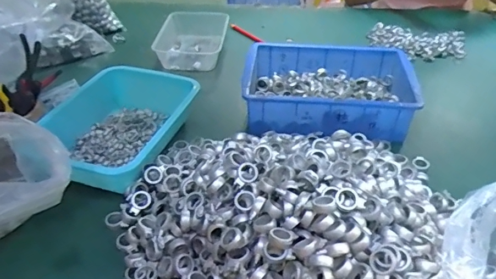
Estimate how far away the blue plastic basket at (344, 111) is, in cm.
79.7
